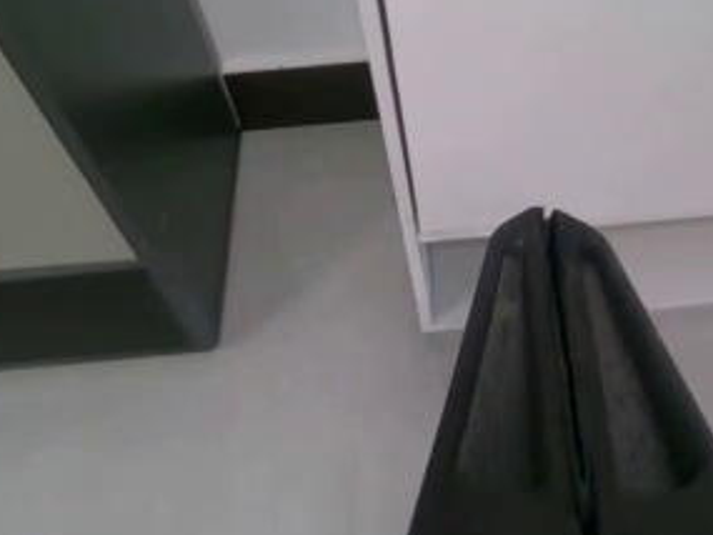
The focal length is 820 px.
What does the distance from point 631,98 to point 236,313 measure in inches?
15.09

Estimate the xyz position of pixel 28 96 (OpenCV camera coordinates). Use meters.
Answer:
(-0.172, -0.092, 0.468)

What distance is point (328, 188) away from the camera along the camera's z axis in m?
0.765

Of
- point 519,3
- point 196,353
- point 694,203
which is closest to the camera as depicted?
point 519,3

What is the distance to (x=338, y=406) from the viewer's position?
0.646 metres

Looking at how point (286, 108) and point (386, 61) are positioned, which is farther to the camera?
point (286, 108)

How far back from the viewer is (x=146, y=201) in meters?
0.579

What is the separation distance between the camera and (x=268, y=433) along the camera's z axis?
0.644 m

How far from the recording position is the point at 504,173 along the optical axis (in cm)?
51.3

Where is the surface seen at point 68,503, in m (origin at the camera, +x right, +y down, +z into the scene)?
(-0.209, 0.175, 0.639)

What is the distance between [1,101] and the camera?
470 mm

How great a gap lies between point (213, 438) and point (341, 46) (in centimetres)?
35.5

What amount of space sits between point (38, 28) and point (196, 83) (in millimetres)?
251

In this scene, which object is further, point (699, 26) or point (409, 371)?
point (409, 371)

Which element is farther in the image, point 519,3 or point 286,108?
point 286,108

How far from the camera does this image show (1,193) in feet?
1.741

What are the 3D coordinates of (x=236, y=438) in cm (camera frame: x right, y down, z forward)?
(-8.9, 13.1, 64.5)

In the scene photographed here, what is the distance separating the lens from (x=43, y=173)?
516 millimetres

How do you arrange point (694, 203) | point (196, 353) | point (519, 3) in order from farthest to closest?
1. point (196, 353)
2. point (694, 203)
3. point (519, 3)

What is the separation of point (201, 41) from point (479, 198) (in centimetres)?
32.1

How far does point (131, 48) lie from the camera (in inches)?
22.87

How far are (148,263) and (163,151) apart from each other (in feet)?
0.284

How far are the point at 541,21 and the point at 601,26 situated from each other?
0.108ft
